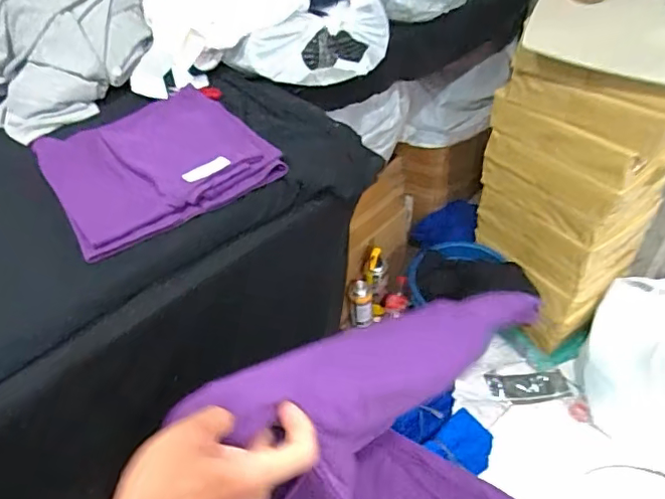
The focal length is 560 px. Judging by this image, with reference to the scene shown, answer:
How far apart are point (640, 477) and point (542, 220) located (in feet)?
2.10

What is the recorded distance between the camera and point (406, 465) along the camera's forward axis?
2.773 ft

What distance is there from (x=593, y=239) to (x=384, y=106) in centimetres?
52.7

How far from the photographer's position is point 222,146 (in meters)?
0.82

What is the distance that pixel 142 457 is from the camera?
345 mm

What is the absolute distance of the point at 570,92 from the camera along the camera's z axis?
1073 mm

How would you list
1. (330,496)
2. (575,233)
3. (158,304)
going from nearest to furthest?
(330,496), (158,304), (575,233)

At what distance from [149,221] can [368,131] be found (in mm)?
625

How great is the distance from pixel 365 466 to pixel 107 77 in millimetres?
734

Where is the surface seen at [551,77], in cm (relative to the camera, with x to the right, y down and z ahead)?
(41.4, -32.2, 108.6)

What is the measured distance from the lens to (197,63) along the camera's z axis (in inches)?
36.92

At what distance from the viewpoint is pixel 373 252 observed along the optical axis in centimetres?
146.1

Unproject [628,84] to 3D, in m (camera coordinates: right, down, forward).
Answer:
(0.518, -0.288, 1.004)

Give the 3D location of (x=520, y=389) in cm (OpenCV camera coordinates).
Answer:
(49.2, 36.8, 144.3)

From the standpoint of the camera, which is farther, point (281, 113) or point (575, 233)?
point (575, 233)

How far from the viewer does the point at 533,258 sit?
137.1 centimetres

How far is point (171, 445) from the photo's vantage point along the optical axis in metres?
0.35

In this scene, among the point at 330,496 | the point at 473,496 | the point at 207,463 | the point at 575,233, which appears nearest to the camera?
the point at 207,463

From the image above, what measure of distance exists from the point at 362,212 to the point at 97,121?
699 millimetres

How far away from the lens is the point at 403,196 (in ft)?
4.99

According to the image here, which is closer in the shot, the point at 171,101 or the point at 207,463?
the point at 207,463

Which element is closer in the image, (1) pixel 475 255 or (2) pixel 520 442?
(2) pixel 520 442

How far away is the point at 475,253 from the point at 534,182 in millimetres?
282
